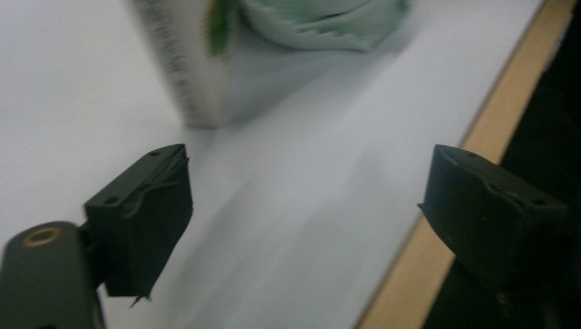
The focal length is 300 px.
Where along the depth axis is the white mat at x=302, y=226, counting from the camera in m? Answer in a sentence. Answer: It's roughly 0.121 metres from the lens.
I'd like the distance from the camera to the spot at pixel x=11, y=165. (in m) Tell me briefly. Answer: About 0.125 metres from the camera.
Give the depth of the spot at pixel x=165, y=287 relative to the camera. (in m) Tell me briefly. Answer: About 0.108 metres.
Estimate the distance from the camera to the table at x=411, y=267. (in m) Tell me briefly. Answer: Approximately 0.117 metres.
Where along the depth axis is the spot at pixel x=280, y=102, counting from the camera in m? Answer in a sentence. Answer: It's roughly 0.148 metres from the lens.
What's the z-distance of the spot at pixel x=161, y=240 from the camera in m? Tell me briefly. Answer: Maybe 0.077 metres.
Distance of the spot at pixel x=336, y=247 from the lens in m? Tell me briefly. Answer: 0.118 metres, roughly.
